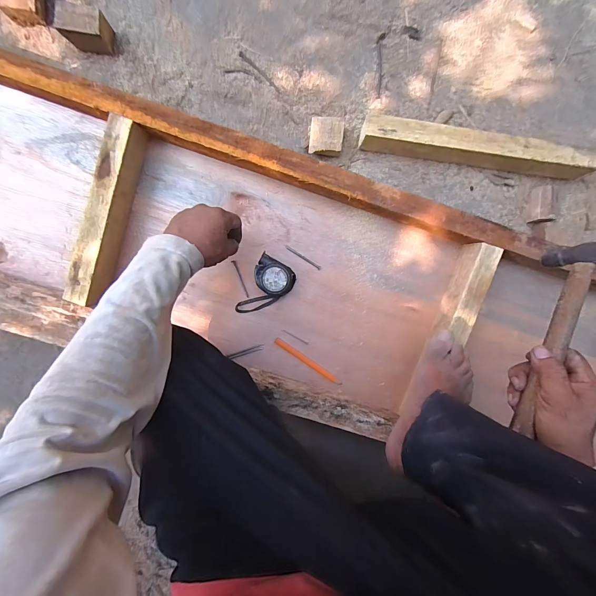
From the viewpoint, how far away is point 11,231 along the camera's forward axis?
51.1 cm

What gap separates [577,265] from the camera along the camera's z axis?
362 millimetres

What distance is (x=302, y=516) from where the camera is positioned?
0.28 metres

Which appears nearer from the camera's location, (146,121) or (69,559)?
(69,559)

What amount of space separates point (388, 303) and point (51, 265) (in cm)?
60.2

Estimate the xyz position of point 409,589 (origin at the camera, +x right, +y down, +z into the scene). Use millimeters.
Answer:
(89, 233, 238)

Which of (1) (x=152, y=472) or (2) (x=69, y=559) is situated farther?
(1) (x=152, y=472)

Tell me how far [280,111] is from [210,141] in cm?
17.5

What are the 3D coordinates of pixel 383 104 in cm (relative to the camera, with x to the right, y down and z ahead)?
(16.0, -36.2, 55.6)

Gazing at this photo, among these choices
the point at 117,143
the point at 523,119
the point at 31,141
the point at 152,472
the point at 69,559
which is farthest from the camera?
the point at 523,119

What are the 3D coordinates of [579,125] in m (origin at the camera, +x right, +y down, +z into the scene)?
(0.533, -0.326, 0.563)

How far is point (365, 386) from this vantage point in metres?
0.56

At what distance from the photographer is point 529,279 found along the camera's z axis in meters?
0.53

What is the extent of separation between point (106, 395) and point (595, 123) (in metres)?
0.90

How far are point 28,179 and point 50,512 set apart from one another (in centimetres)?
55.3

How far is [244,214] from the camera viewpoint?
0.52 metres

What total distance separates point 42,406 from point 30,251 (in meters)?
0.43

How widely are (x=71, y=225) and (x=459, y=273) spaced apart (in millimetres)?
679

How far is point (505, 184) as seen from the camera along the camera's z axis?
572 millimetres

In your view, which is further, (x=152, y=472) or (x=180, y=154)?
(x=180, y=154)

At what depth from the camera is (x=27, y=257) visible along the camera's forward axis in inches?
20.46

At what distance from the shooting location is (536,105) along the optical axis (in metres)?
0.56

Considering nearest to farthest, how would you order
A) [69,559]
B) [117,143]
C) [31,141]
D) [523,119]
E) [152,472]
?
[69,559] < [152,472] < [117,143] < [31,141] < [523,119]
